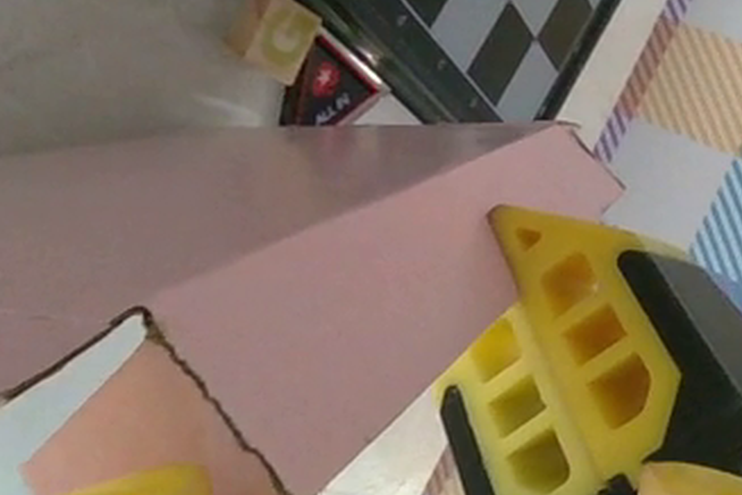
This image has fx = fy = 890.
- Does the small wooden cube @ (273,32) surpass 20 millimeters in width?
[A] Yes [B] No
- A
